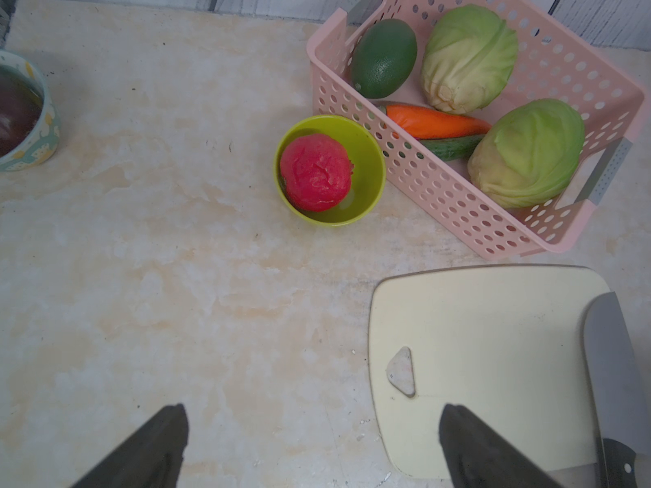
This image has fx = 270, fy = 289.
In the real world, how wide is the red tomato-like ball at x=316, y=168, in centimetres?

Roughly 6.4 cm.

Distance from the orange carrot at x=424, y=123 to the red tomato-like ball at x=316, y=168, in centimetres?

Roughly 14.9 cm.

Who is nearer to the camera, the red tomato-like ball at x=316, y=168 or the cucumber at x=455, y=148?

The red tomato-like ball.

